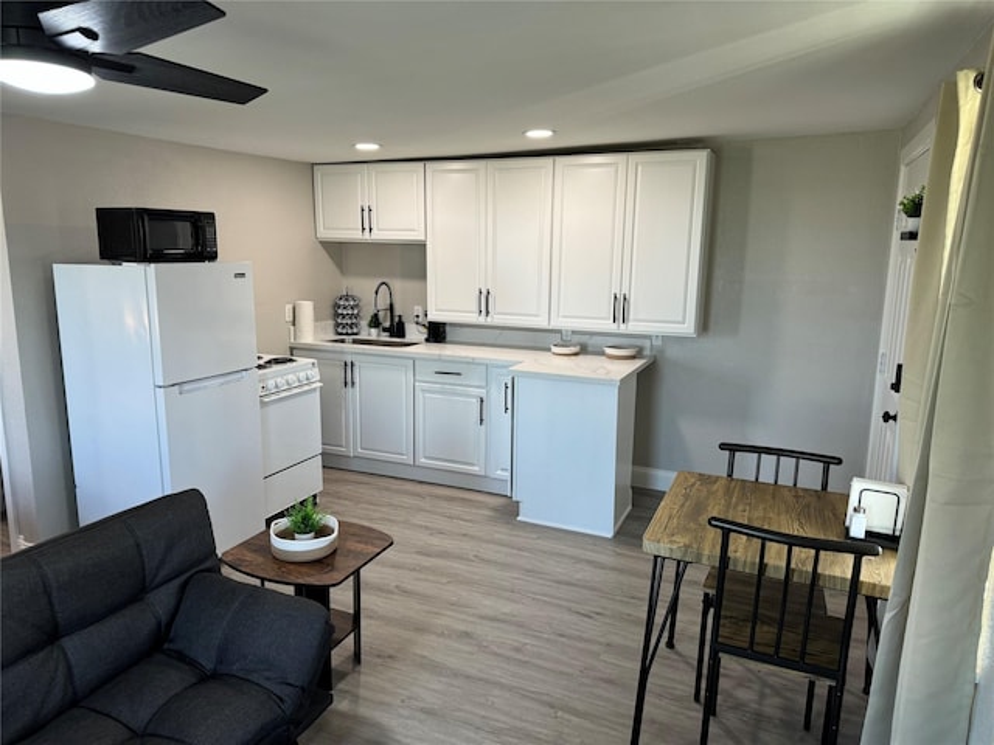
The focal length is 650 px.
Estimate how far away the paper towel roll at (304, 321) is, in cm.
491.4
